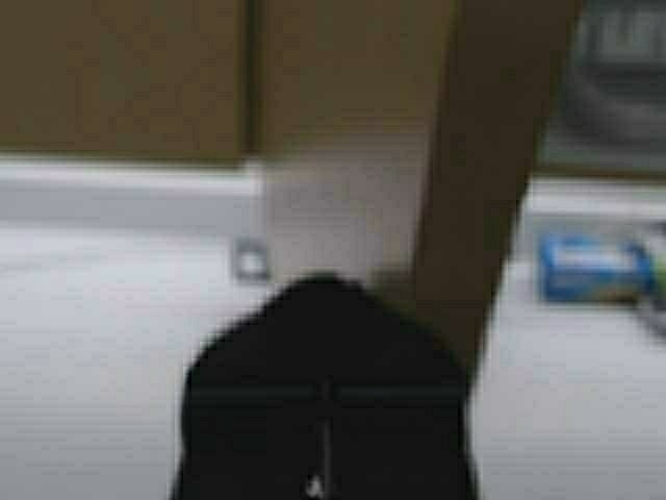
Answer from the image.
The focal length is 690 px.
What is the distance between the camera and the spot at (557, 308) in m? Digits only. 0.974
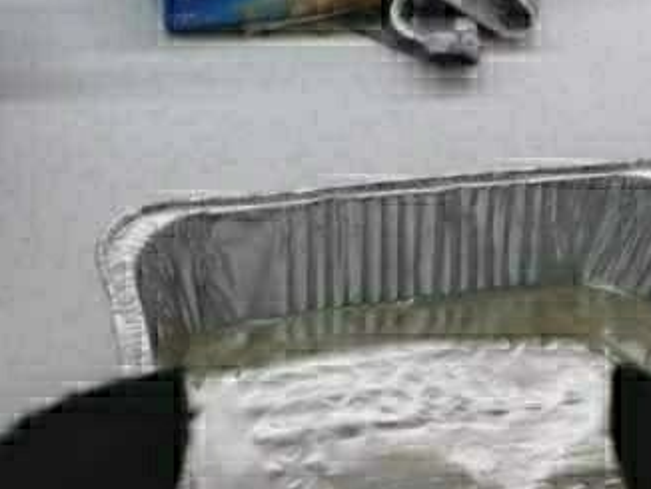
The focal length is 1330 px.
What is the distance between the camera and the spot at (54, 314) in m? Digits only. 0.608
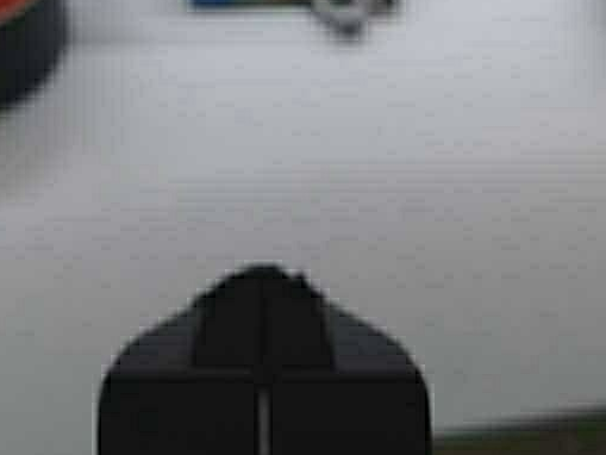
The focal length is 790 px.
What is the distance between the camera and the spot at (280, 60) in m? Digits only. 0.806
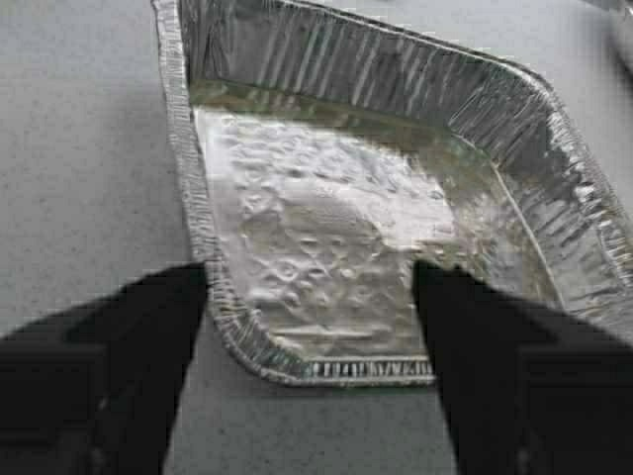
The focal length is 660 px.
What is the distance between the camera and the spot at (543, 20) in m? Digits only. 0.665
